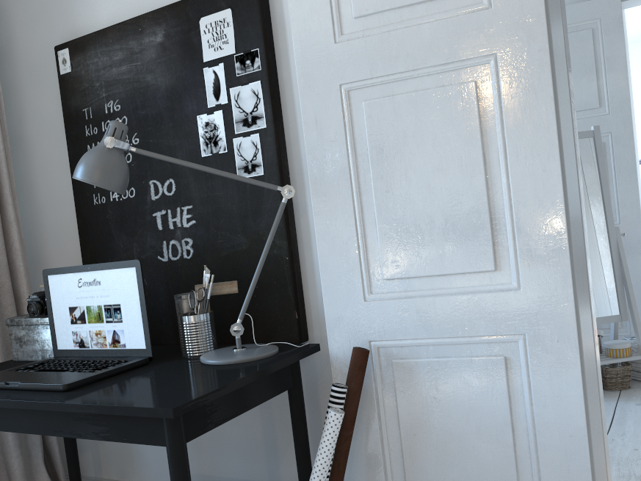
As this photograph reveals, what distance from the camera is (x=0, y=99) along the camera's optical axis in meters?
2.59

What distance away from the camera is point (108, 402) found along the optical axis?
4.89 feet

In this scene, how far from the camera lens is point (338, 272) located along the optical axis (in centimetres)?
184

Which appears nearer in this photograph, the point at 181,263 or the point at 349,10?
the point at 349,10

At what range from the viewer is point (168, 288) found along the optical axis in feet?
7.56

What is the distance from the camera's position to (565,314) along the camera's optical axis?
165 centimetres

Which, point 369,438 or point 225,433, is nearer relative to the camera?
point 369,438

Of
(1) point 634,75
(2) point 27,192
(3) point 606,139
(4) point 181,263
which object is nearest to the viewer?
(4) point 181,263

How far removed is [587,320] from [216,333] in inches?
46.0

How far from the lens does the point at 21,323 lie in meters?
2.22

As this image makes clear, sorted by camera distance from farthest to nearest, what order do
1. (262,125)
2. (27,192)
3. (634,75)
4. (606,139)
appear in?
1. (634,75)
2. (606,139)
3. (27,192)
4. (262,125)

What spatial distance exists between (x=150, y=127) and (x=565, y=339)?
1.52 m

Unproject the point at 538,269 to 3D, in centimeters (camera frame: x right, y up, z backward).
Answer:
(55, -7, -166)

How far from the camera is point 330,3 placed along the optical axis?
1807mm

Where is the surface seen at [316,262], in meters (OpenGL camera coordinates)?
(-0.01, -0.07, -2.07)

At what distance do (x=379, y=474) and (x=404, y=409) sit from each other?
0.69 feet

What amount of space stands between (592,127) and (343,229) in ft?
8.49

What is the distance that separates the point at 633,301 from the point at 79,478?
9.92ft

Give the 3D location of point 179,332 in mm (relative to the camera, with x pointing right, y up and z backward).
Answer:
(-453, -295, -2076)

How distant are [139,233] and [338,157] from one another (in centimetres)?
91

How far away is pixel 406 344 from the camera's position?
5.88ft

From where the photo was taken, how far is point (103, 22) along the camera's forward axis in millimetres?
2432

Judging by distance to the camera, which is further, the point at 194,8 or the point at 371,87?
the point at 194,8
